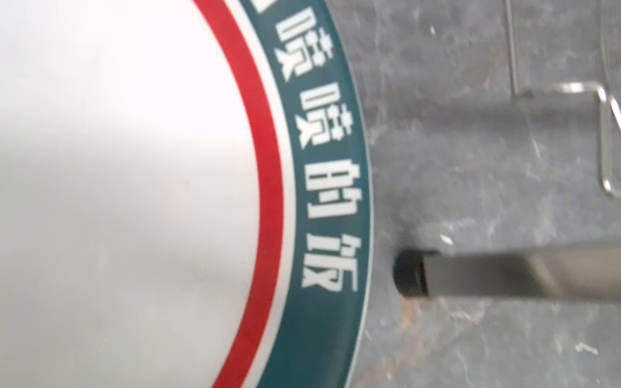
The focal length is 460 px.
- the green-rimmed plate at (316, 200) range from camera (millimeters): 125
- measured distance the green-rimmed plate at (316, 200) to point (332, 334) (millimeters): 33
- range to point (332, 334) (millimeters): 119
- point (135, 23) distance from lens (millimeters): 111
